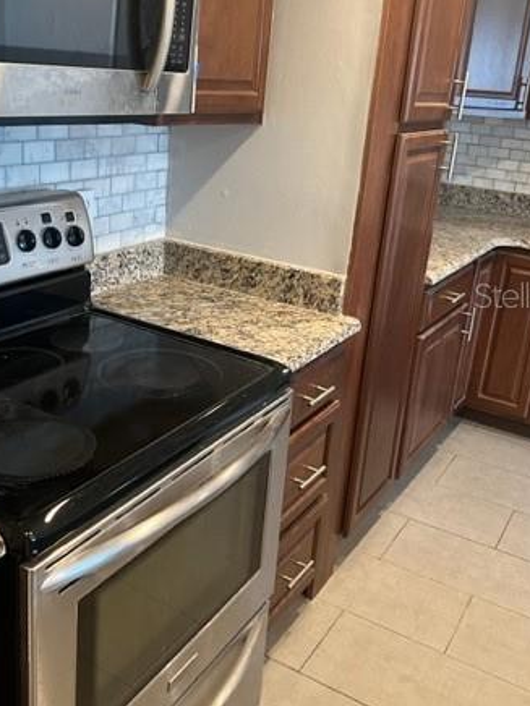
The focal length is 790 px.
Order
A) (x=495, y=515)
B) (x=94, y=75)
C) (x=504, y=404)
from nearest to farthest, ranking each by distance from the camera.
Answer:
(x=94, y=75) → (x=495, y=515) → (x=504, y=404)

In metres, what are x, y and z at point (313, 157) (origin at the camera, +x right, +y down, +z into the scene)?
(0.12, -0.49, 1.94)

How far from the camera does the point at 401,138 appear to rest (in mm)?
2003

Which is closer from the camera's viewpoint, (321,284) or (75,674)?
(75,674)

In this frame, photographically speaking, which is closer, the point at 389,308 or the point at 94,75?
the point at 94,75

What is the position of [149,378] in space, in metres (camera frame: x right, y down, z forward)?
(-0.22, 0.05, 1.54)

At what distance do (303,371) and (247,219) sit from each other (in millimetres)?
500

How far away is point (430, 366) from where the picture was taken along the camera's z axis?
2.81 meters

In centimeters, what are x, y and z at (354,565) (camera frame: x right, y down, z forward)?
(28, 66, 253)

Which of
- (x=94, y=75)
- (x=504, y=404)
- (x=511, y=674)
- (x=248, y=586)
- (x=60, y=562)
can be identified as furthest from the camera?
(x=504, y=404)

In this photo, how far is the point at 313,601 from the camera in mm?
2355

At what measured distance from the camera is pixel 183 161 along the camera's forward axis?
7.06ft

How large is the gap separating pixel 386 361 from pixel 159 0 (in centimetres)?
130

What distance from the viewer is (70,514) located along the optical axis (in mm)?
1097

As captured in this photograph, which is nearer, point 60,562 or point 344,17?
point 60,562

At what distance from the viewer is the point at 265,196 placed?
2.04 meters

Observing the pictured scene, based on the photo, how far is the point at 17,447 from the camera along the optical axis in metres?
1.24

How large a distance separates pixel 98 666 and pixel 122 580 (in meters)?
0.14

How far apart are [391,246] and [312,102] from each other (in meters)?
0.46

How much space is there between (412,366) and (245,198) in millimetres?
896

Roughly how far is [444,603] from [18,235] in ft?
5.41

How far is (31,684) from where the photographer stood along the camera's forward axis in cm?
111

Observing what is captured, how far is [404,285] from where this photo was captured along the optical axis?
7.63 feet
